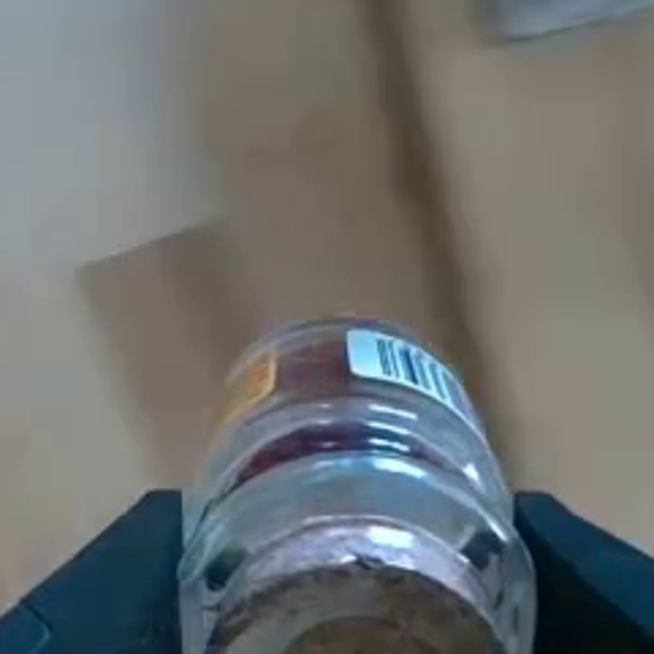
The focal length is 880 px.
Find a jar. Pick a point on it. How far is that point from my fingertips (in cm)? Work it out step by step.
Where the fingertips would meet: pixel (348, 530), depth ~ 10.9 cm
Jar: pixel (359, 576), depth ~ 7.4 cm
Ahead = object depth - fingertip depth = 7.4 - 10.9 = -3.5 cm
Right of the fingertips ~ -0.2 cm
Down from the fingertips ~ -0.2 cm
Total distance = sqrt(ahead**2 + right**2 + down**2) = sqrt((-3.5)**2 + (-0.2)**2 + (-0.2)**2) = 3.5 cm
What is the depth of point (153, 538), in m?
0.090
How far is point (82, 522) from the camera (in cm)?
25.2
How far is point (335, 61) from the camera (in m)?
0.244
